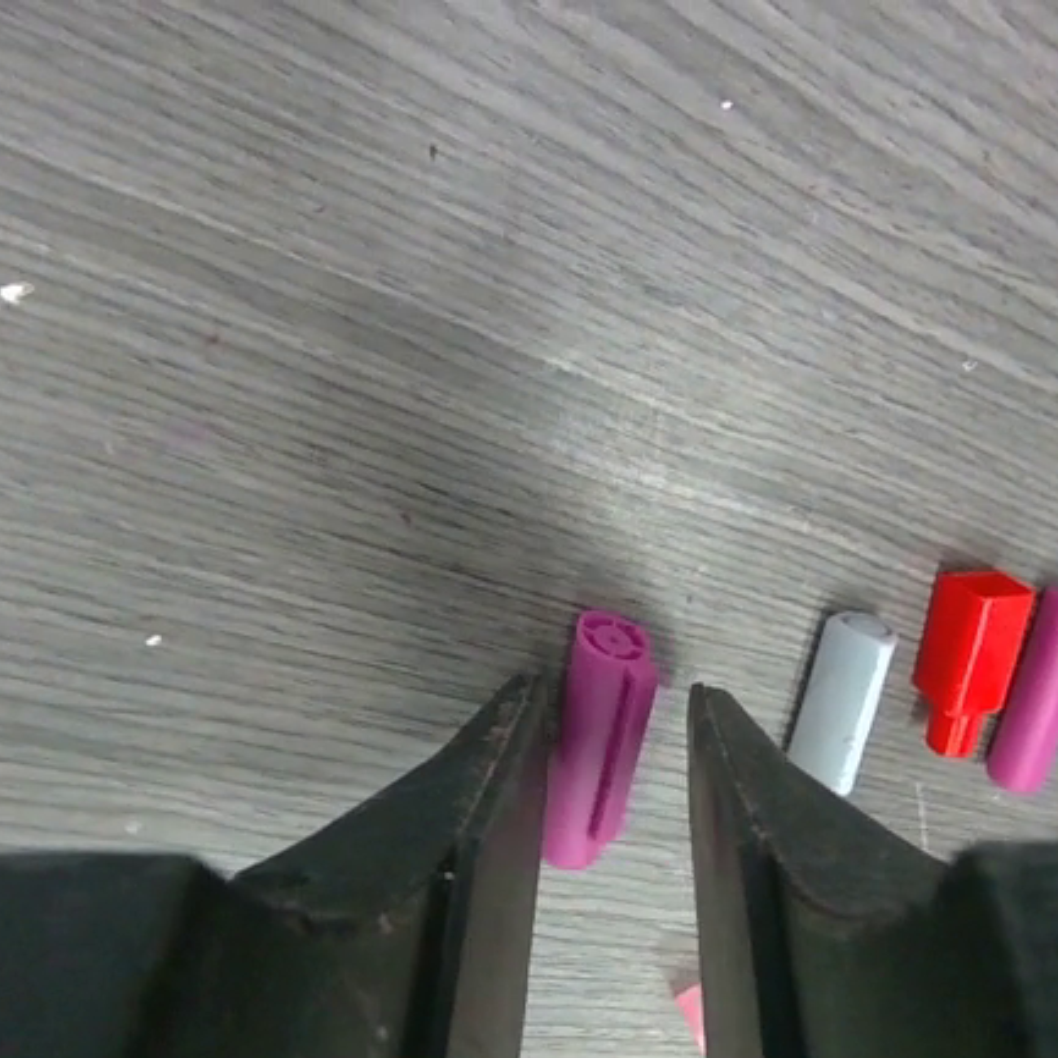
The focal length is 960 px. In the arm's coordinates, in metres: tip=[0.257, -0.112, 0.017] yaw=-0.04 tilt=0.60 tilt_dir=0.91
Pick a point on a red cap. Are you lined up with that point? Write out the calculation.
Red cap: at (981, 609)
Spot straight below the gripper: (612, 699)
Offset right in the image ~ 0.065 m
Offset up in the image ~ 0.008 m
Image right, in the arm's axes = (cos(yaw), sin(yaw)) = (cos(-0.04), sin(-0.04)) = (0.999, -0.040)
Image up, in the arm's axes = (-sin(yaw), cos(yaw)) = (0.040, 0.999)
Move = offset right * image right + offset up * image up = 0.065 * (0.999, -0.040) + 0.008 * (0.040, 0.999) = (0.065, 0.005) m
Target = tip + move = (0.257, -0.112) + (0.065, 0.005) = (0.322, -0.107) m
Length of the move = sqrt(0.065**2 + 0.005**2) = 0.065 m
Lined up (within 0.02 m)? 0.065 >= 0.02, so no
